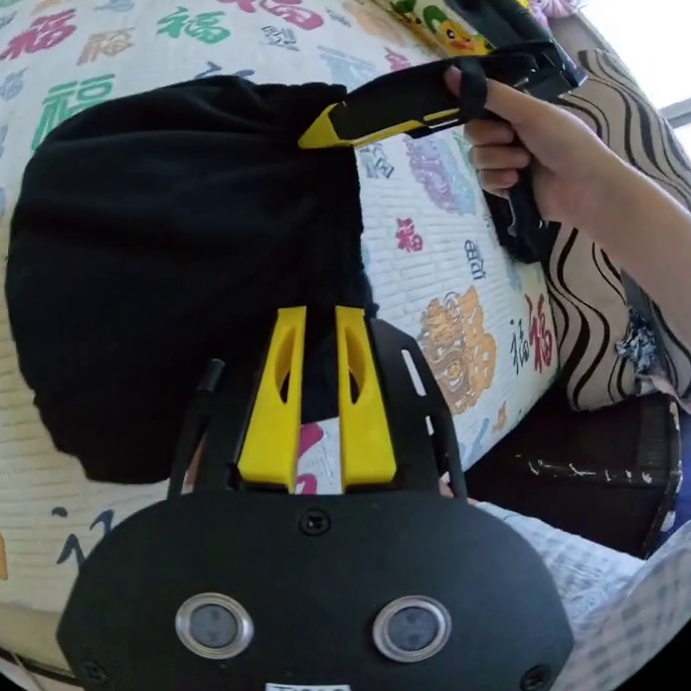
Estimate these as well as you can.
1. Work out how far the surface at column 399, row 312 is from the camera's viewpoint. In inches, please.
about 15.1 in
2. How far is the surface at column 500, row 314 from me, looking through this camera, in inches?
about 22.1 in
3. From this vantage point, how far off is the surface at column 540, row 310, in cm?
about 72.6 cm
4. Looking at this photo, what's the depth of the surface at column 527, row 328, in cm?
about 65.0 cm
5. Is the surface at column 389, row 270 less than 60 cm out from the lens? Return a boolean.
true
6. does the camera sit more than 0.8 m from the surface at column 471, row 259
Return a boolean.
false
